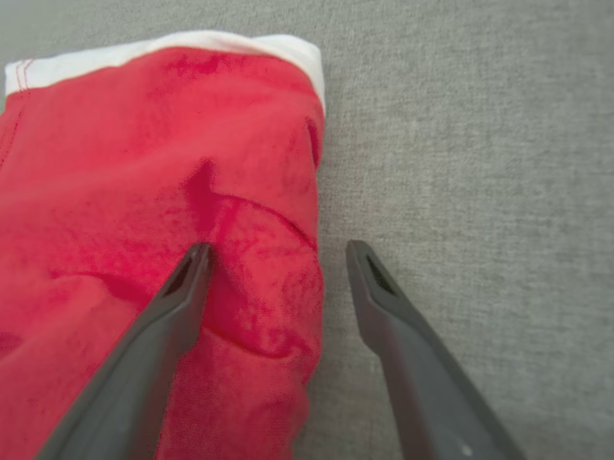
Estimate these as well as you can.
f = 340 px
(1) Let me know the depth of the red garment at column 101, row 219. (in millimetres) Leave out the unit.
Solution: 105
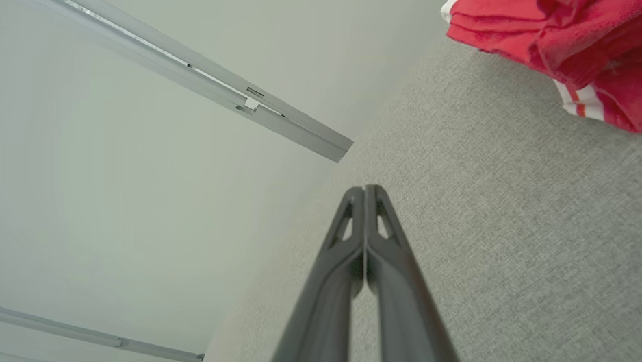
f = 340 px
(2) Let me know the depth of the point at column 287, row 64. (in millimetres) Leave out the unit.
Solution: 685
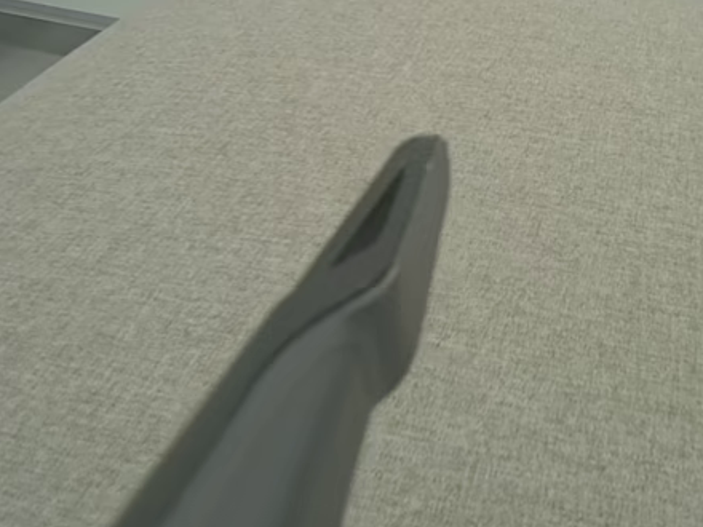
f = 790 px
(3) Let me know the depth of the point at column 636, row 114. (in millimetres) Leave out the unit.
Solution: 296
